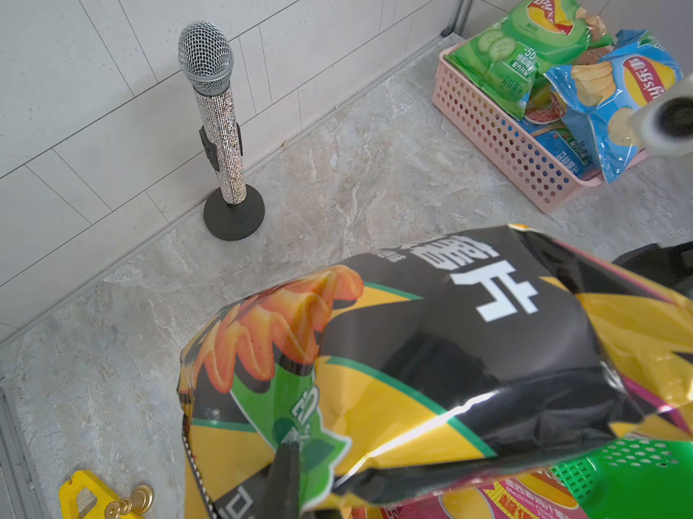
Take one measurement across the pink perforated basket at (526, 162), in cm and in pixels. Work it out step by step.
True span ~ 31.5 cm
Edges: (438, 66), (574, 195)
Span in pixels = sqrt((574 - 438)**2 + (195 - 66)**2) = 187 px
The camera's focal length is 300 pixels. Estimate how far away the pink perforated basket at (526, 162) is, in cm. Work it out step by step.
Depth = focal length * true span / span in pixels = 300 * 31.5 / 187 = 50.5 cm
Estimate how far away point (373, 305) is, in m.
0.087
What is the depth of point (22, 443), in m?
0.435
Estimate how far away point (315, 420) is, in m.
0.073
